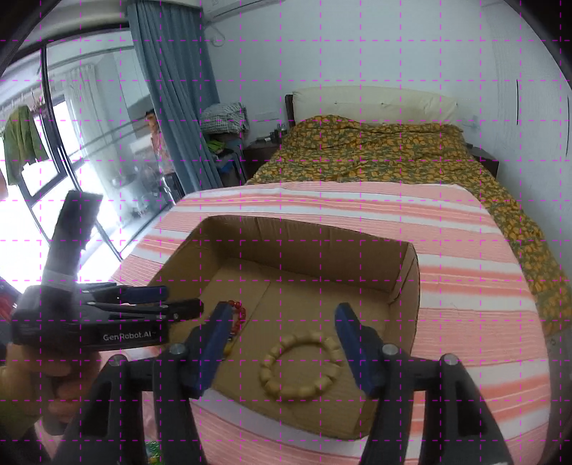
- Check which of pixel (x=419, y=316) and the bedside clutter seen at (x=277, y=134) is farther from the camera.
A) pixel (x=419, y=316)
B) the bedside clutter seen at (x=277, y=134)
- B
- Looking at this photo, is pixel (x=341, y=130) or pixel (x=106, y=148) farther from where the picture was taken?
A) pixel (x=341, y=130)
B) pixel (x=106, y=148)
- B
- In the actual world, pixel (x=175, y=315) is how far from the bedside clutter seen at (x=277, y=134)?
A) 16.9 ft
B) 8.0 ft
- B
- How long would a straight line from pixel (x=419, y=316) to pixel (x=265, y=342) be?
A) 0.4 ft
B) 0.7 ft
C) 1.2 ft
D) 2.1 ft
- B
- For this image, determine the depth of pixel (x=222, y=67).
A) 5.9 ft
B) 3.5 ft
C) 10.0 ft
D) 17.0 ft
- A
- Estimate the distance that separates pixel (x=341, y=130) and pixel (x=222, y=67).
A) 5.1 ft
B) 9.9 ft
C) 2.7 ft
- A
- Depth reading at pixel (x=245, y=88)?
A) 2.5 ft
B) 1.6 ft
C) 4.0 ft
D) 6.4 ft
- D
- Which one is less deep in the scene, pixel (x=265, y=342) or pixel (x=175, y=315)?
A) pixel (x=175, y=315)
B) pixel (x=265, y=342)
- A
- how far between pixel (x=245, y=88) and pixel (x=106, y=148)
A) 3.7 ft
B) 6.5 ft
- B
